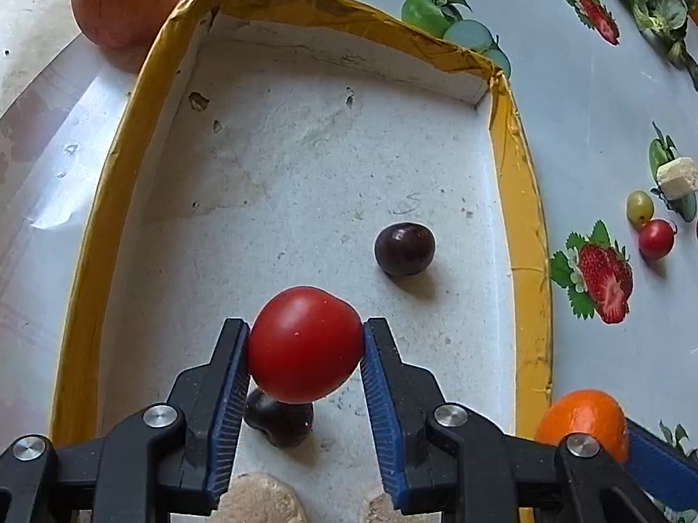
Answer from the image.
If I'm looking through this camera, how far away is the tray at (287, 122)? Answer: approx. 23 cm
Not the length, the width: how wide is the red tomato at (303, 347)? Answer: approx. 3 cm
What's the camera's distance to the red tomato at (303, 347)? Answer: approx. 11 cm
